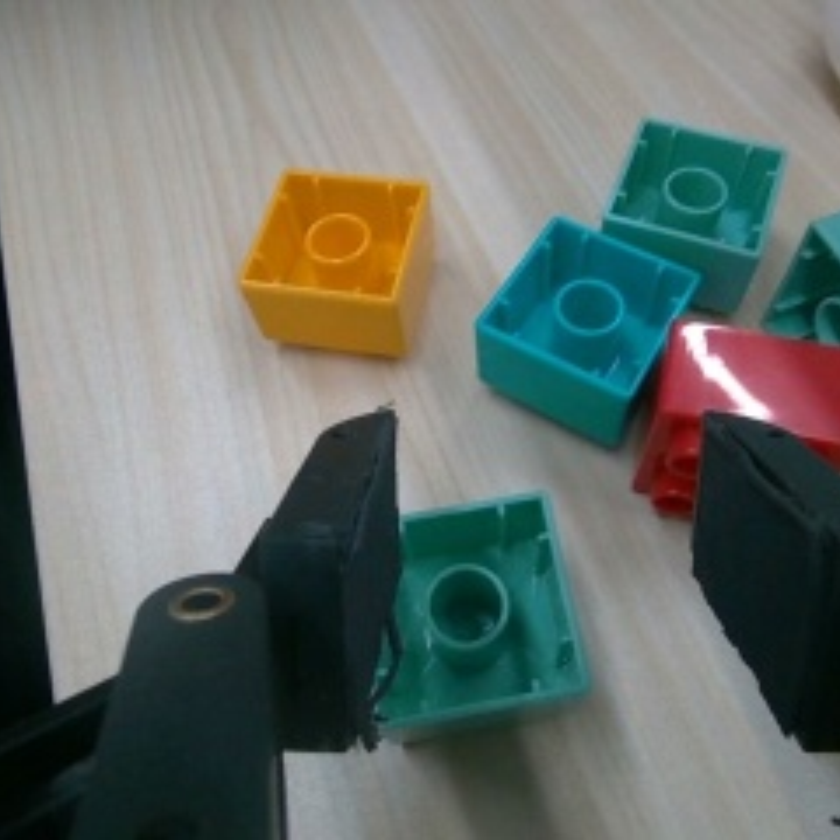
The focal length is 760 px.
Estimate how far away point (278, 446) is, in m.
0.15
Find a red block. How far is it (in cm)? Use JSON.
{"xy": [778, 379], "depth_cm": 12.1}
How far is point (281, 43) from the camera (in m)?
0.22
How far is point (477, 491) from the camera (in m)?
0.15
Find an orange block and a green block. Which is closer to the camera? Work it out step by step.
Orange block: at (337, 271), depth ≈ 15.1 cm
Green block: at (491, 670), depth ≈ 12.4 cm
Compare the depths: 12.4 < 15.1
Answer: green block
